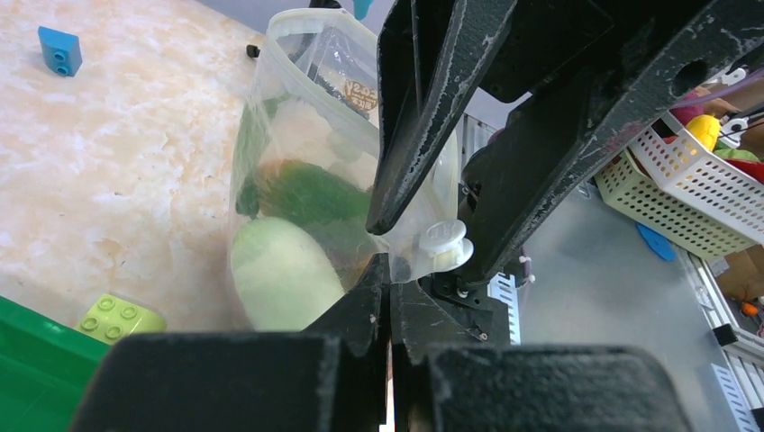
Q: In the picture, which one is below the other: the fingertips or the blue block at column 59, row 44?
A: In the picture, the fingertips are below the blue block at column 59, row 44.
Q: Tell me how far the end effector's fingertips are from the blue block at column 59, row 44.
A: About 45.0cm straight-line.
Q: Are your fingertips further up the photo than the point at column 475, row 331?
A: Yes.
